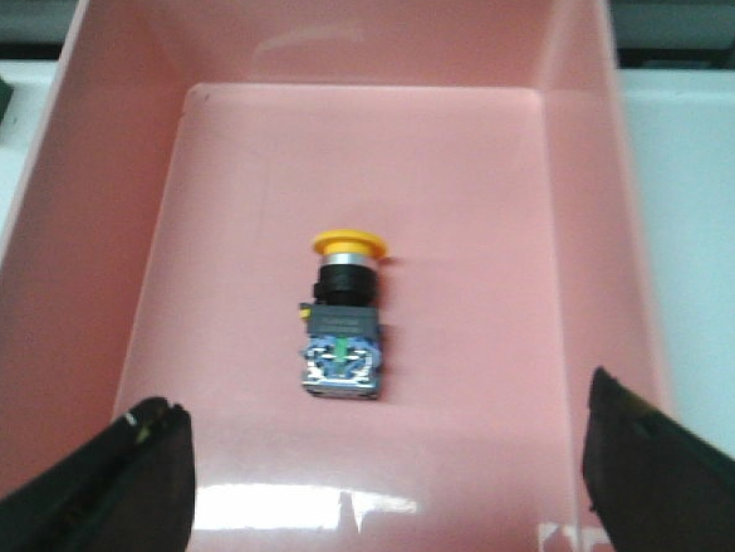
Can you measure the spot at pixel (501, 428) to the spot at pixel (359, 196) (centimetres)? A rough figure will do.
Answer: 15
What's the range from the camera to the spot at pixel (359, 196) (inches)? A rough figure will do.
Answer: 14
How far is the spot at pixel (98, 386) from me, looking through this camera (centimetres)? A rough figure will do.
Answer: 29
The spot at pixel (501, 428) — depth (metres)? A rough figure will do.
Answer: 0.29
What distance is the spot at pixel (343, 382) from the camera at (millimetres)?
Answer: 275
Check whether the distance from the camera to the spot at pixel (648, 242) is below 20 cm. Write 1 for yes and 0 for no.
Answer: 0
